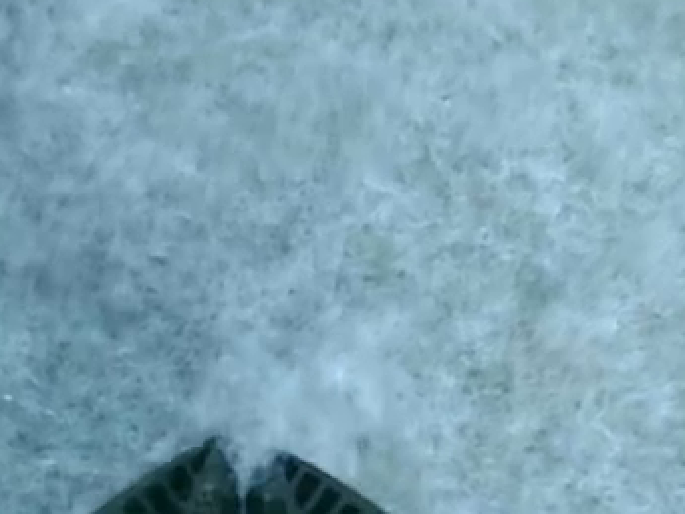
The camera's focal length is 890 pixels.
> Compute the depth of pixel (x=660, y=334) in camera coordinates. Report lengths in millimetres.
142 millimetres
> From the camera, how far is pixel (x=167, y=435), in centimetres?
13.1 centimetres
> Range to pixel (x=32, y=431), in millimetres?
129 millimetres
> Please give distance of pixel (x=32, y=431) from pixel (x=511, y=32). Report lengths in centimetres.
9.6 centimetres
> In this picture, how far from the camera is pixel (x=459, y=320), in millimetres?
138 millimetres
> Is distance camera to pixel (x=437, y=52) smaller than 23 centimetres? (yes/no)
Yes
